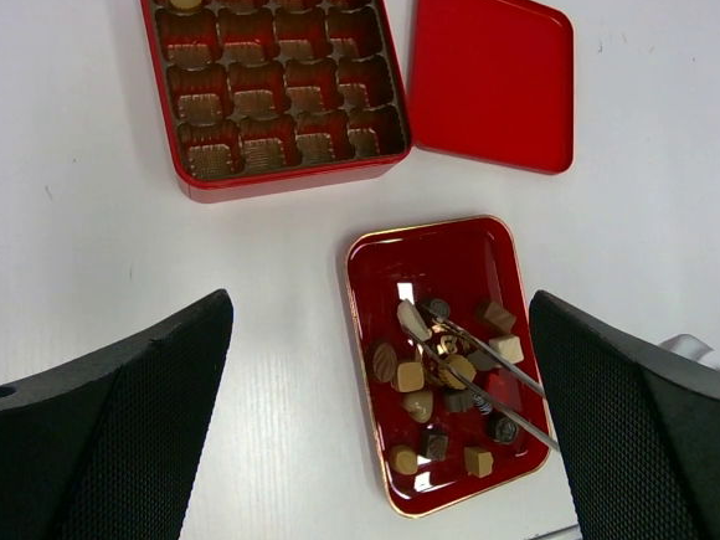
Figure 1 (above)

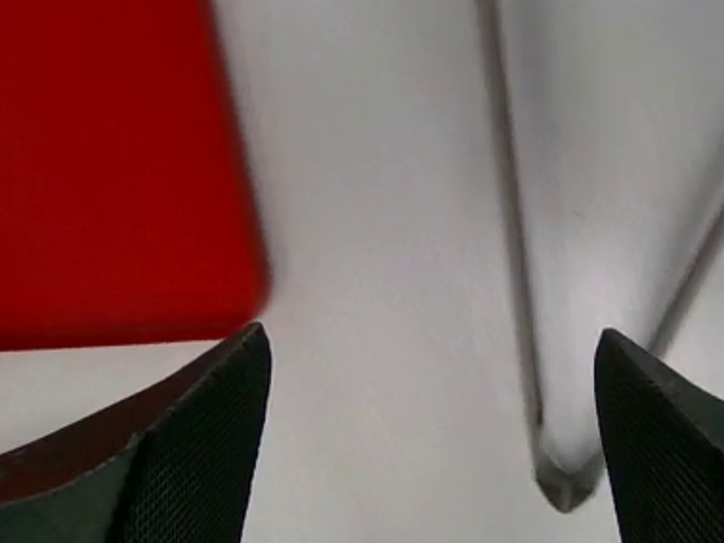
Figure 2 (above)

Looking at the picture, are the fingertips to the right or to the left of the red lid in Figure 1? left
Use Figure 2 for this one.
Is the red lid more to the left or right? left
